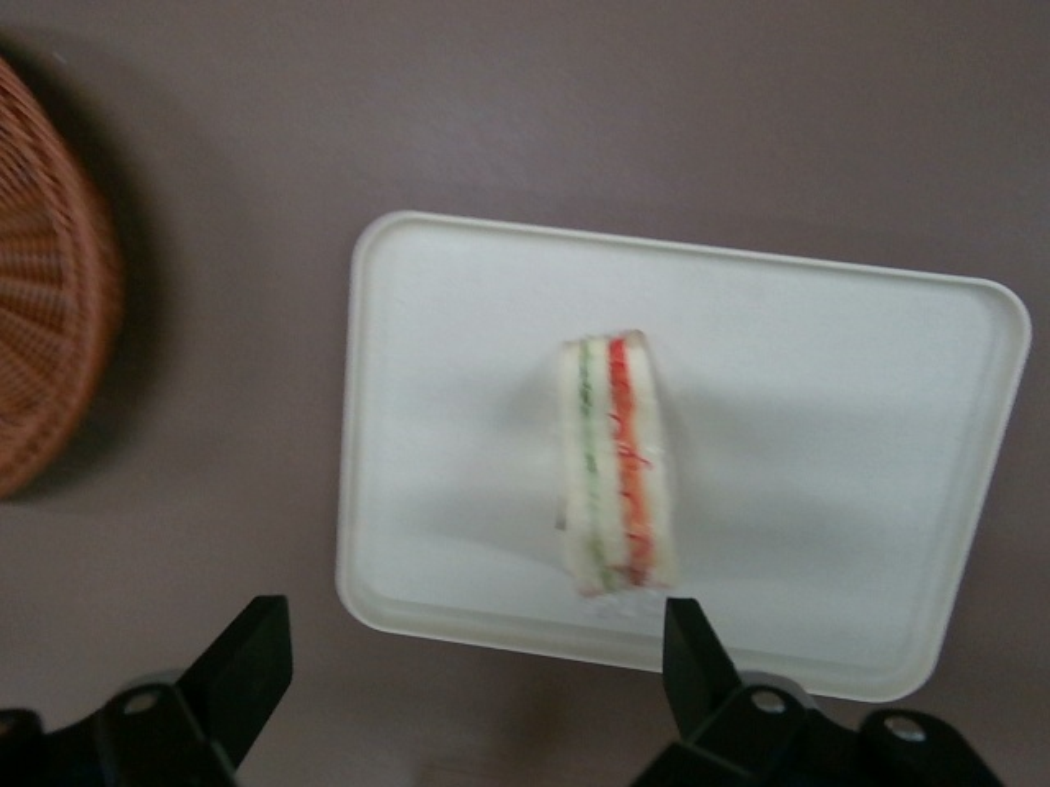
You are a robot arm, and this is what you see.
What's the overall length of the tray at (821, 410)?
Roughly 38.6 centimetres.
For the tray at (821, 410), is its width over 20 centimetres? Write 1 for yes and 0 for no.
1
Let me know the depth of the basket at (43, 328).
Roughly 38.2 centimetres.
